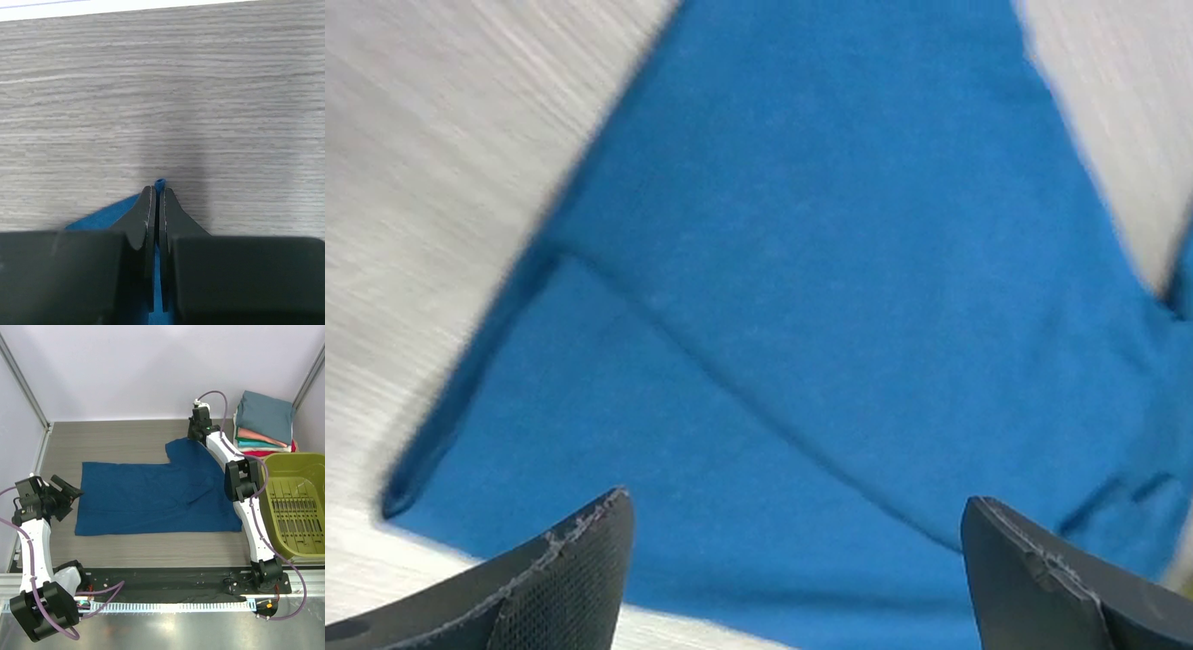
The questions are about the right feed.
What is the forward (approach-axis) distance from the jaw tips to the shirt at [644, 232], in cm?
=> 13.1 centimeters.
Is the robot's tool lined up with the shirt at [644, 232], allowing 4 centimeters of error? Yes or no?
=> No.
